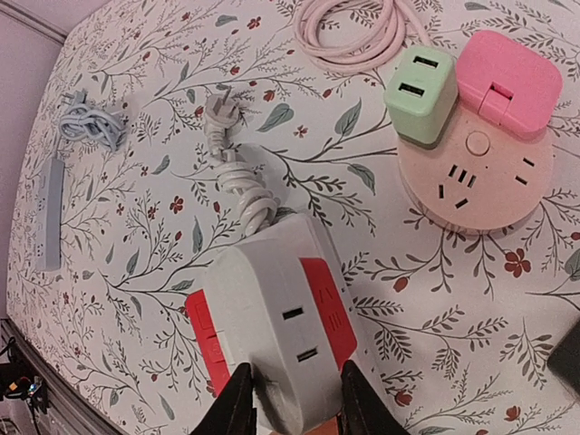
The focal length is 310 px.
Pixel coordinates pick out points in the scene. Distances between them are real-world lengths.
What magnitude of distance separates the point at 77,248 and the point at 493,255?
1.470 feet

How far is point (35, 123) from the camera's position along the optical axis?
0.512 metres

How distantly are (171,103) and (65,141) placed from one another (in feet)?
0.875

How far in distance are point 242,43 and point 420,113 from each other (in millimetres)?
223

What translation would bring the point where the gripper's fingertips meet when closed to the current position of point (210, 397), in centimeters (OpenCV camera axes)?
(-7.1, 10.5, 13.8)

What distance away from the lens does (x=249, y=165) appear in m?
0.247

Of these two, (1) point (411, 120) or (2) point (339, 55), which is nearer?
(1) point (411, 120)

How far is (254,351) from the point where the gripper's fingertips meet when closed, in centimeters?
1.7

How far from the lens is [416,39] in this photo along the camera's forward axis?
0.205m

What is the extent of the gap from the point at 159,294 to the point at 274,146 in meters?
0.171

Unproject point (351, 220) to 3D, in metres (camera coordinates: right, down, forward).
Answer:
(0.041, 0.003, 0.207)

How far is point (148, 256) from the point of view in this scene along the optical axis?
28.1cm

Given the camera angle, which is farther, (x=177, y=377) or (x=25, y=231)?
(x=25, y=231)

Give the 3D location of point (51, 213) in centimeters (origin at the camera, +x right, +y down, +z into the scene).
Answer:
(-35.1, -0.4, 35.8)

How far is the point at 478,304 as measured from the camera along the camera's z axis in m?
0.165

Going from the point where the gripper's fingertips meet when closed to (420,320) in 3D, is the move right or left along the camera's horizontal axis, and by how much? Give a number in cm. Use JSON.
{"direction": "right", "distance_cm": 8.2}

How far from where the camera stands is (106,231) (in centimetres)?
31.6

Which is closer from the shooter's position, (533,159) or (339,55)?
(533,159)

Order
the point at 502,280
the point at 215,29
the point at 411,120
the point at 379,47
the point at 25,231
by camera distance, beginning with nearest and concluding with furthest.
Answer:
the point at 411,120, the point at 502,280, the point at 379,47, the point at 215,29, the point at 25,231

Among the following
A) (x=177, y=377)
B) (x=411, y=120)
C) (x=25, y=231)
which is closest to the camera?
(x=411, y=120)

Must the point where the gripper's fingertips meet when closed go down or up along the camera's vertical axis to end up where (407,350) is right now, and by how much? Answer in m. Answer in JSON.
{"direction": "down", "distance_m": 0.034}

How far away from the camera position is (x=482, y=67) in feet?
0.465

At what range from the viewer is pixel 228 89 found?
27.1 cm

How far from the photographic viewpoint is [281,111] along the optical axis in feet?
0.798

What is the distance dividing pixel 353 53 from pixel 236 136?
121 mm

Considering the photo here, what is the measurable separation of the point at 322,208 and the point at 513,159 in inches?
5.18

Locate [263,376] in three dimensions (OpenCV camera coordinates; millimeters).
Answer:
(-8, 48, 85)
